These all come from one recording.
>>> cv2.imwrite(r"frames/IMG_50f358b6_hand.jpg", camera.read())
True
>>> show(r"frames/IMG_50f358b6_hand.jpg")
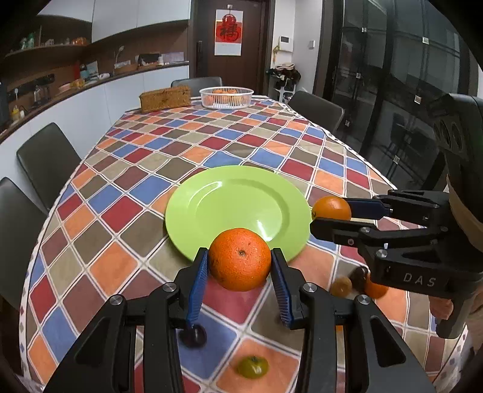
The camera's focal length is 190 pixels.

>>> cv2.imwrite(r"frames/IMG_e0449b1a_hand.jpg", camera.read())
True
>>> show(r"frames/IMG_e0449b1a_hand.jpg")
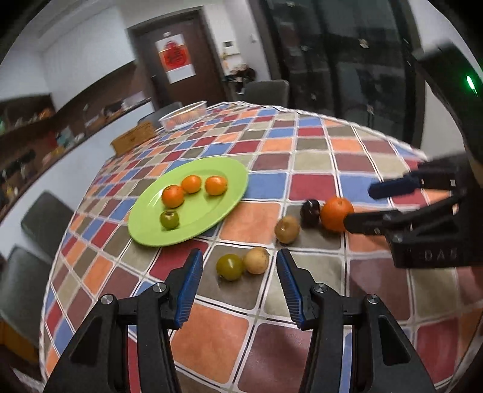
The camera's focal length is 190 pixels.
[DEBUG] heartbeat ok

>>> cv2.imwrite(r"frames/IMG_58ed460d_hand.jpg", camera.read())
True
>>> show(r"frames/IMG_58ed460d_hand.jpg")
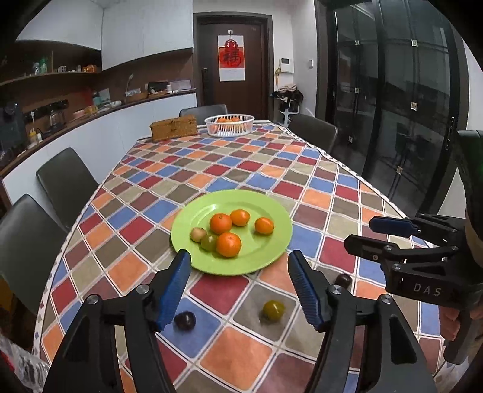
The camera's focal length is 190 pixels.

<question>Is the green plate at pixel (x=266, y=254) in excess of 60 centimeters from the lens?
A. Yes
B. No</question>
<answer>B</answer>
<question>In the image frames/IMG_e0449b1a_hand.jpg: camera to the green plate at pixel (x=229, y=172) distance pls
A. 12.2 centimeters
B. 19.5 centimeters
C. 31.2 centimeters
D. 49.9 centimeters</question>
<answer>C</answer>
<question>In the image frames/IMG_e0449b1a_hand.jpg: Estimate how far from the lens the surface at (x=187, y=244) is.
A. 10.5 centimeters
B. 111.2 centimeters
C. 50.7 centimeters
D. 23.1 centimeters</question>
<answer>D</answer>
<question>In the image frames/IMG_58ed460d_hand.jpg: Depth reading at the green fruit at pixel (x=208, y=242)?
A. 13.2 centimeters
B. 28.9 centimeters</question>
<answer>B</answer>
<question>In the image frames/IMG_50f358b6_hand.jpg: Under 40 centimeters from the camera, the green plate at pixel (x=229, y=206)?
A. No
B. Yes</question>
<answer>B</answer>
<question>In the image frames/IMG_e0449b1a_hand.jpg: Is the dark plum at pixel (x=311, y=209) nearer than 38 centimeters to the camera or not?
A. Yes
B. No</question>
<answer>A</answer>
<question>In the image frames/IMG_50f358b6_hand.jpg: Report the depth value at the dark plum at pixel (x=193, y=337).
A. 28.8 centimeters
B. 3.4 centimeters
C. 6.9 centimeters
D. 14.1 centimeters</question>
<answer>D</answer>
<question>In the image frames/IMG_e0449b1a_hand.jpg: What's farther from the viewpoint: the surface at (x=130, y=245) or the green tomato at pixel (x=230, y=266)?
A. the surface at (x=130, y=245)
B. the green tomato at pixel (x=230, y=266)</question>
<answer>A</answer>
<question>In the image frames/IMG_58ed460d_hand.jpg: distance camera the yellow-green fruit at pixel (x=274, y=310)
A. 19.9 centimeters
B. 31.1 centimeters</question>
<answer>A</answer>
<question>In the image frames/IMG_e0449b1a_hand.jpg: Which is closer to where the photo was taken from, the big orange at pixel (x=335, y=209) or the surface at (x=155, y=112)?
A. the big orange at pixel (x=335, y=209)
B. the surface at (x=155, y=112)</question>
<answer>A</answer>
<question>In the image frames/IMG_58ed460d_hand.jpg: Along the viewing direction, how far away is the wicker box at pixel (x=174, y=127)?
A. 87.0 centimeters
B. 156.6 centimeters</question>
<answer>A</answer>
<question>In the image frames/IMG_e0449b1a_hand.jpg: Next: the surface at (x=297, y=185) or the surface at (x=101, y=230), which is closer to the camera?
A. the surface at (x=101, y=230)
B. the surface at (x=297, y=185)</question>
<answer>B</answer>
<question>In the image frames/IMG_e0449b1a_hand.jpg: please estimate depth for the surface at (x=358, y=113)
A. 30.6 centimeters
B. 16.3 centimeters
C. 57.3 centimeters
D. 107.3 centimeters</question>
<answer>D</answer>
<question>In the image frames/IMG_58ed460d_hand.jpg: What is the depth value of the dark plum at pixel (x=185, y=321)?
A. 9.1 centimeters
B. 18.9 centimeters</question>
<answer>B</answer>
